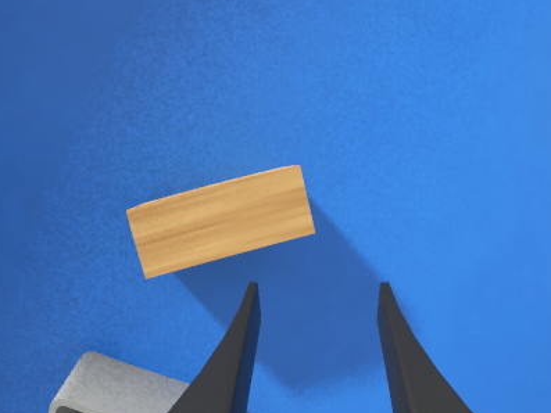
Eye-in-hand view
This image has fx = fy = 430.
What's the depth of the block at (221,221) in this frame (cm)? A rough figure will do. 23 cm.
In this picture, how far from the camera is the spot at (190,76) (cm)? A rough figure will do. 28 cm.
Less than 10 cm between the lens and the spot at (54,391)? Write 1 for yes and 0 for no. 0
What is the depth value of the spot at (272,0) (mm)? 279 mm.
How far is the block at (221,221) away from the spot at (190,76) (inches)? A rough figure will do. 4 in.
